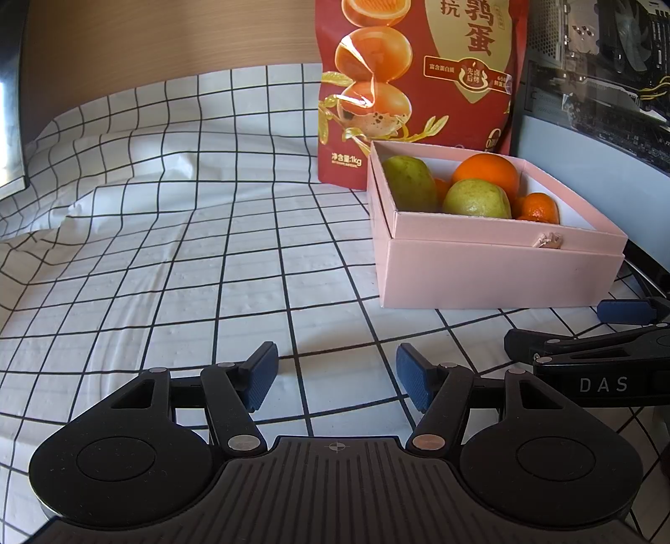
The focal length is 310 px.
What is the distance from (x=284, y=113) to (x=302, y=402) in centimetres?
36.7

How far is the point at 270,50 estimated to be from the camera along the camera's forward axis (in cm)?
32.5

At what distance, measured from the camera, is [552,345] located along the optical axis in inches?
4.69

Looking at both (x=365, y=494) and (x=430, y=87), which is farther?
(x=430, y=87)

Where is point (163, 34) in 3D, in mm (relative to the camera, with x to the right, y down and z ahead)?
(-228, -321, 275)

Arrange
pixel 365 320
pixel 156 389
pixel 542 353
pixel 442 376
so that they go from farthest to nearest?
pixel 365 320
pixel 542 353
pixel 442 376
pixel 156 389

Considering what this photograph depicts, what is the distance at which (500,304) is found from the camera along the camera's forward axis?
0.195m

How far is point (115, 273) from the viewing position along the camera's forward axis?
231 mm

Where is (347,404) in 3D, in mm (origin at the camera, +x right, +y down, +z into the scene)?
(6, 62, 144)

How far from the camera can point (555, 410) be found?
6.2cm

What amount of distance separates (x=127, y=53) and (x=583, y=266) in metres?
0.557

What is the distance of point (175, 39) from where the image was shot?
28.4 cm

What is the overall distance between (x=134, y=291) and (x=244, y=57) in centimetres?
32.0

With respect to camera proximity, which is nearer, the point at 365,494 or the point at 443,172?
the point at 365,494

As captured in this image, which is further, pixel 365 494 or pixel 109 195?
pixel 109 195

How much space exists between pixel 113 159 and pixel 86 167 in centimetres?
4.9

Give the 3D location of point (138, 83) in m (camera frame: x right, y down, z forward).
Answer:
(-0.267, -0.262, 0.304)

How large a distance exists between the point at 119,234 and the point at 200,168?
121 mm

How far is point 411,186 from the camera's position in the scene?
253mm

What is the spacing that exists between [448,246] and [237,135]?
1.012 ft

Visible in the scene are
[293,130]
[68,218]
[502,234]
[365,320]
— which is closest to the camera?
[502,234]

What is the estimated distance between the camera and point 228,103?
35.2 cm

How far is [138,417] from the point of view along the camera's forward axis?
0.061 metres
